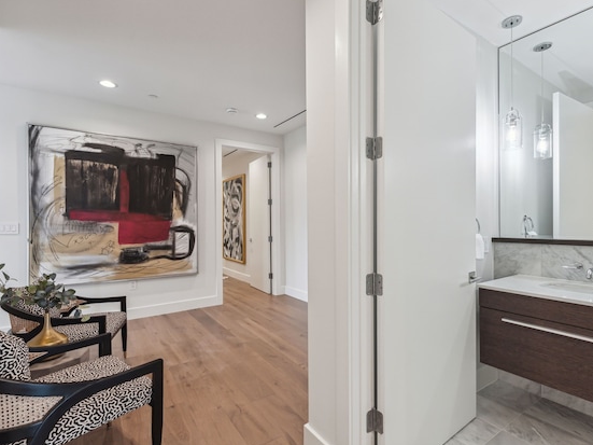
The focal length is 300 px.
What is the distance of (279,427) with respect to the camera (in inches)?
71.8

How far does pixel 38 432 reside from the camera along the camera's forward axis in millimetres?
1184

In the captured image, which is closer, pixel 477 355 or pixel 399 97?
pixel 399 97

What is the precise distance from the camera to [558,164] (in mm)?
2156

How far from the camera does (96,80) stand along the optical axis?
3124mm

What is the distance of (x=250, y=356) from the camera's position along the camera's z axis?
2.81 m

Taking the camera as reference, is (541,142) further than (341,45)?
Yes

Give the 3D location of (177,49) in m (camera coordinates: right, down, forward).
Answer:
(-0.99, -1.44, 2.57)

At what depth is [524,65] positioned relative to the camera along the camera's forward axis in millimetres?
2304

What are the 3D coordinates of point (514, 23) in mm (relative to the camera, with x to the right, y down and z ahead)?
(1534, -1396, 2075)

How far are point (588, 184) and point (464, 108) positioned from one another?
1.13 meters

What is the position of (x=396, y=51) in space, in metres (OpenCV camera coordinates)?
(0.46, -0.79, 1.38)

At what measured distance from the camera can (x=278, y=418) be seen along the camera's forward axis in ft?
6.25

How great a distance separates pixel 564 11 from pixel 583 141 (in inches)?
34.3

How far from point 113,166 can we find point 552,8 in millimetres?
4295

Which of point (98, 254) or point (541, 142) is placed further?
point (98, 254)

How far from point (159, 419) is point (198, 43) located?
103 inches

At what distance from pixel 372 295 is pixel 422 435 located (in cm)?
81

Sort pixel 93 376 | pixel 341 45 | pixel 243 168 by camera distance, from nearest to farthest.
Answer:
1. pixel 341 45
2. pixel 93 376
3. pixel 243 168

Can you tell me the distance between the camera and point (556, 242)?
6.53 ft

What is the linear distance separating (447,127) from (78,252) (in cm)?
388

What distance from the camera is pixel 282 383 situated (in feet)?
7.63

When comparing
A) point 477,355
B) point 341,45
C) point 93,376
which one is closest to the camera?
point 341,45
